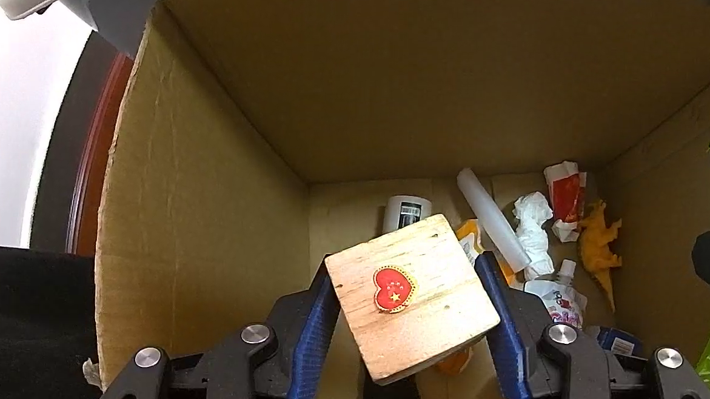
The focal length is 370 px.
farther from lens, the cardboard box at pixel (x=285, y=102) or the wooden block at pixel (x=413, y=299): cardboard box
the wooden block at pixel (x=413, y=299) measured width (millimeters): 38
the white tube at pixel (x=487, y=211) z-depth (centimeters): 37.4
